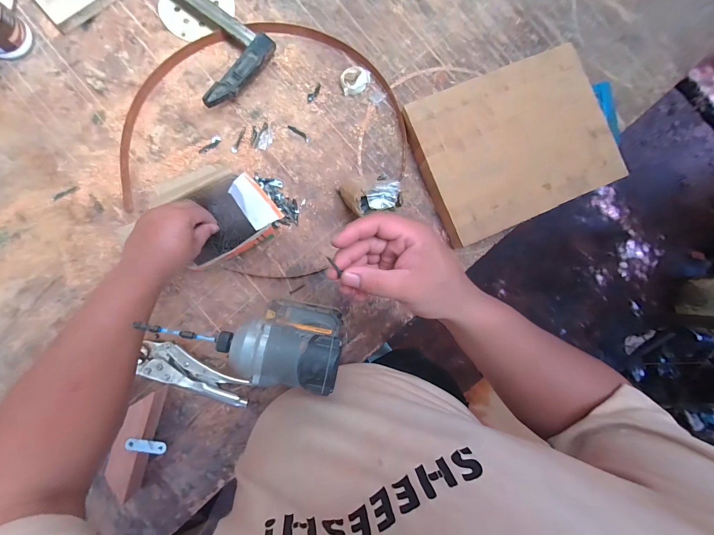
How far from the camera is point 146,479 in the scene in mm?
474

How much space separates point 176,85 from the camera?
510 millimetres

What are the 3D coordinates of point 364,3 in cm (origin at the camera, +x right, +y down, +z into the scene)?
(1.3, -47.6, 55.0)

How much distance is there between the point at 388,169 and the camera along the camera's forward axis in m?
0.537

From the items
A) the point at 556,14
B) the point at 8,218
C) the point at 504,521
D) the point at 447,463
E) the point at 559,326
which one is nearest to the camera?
the point at 504,521

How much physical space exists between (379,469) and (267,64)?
1.996 feet

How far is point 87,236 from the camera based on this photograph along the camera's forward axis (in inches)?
19.23

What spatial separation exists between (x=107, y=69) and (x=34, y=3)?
0.142 meters

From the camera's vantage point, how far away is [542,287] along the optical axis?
1496 millimetres

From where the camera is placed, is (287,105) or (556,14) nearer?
(287,105)

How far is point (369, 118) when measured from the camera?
54.2 centimetres

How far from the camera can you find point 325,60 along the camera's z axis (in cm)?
53.8

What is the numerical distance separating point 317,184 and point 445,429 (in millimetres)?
419

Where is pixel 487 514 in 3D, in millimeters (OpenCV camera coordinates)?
(73, 139, 172)

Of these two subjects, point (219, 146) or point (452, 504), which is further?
point (219, 146)

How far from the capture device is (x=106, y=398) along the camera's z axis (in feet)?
0.928

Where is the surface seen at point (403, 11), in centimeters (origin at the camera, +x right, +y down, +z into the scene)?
(8.5, -46.7, 55.6)

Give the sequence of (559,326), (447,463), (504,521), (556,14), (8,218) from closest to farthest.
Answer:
(504,521) < (447,463) < (8,218) < (556,14) < (559,326)

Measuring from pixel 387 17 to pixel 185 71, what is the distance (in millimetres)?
365

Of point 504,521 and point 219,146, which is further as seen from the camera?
point 219,146

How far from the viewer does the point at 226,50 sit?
1.715 feet

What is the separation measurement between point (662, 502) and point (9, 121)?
871 millimetres

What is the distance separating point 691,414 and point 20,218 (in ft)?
9.183
